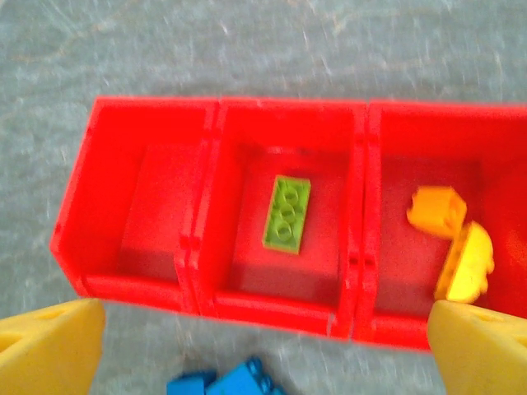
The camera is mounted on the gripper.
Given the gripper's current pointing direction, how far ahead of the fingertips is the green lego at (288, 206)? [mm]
185
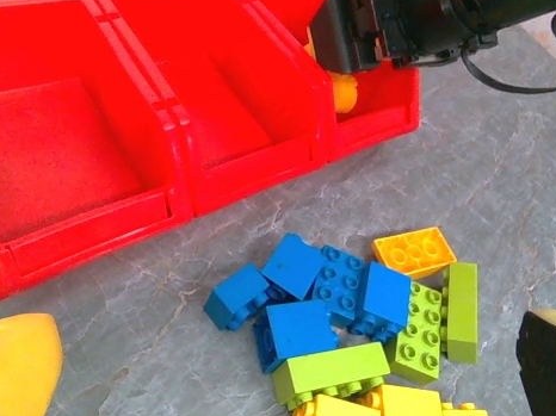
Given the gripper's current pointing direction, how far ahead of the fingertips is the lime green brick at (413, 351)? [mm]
154
